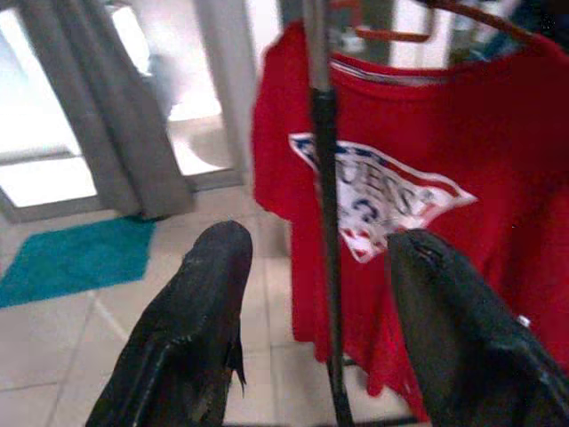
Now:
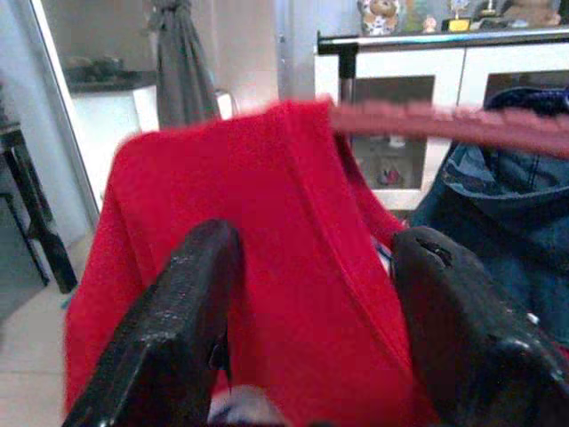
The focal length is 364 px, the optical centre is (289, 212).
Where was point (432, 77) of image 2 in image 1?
out of view
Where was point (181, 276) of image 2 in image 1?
on the gripper
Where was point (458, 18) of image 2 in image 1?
out of view
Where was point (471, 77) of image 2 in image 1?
out of view
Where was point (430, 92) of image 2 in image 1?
out of view
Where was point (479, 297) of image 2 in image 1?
on the gripper
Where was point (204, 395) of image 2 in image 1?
on the gripper
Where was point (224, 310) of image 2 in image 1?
on the gripper
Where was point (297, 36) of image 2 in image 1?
out of view
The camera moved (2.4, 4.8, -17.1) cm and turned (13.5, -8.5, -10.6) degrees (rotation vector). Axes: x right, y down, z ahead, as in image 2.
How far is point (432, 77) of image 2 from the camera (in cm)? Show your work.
Match in image 1: out of view, so can't triangulate
Estimated depth ≈ 88.8 cm
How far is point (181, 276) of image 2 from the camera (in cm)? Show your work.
Match in image 1: it moves with the camera, so can't triangulate
Estimated depth ≈ 7.0 cm
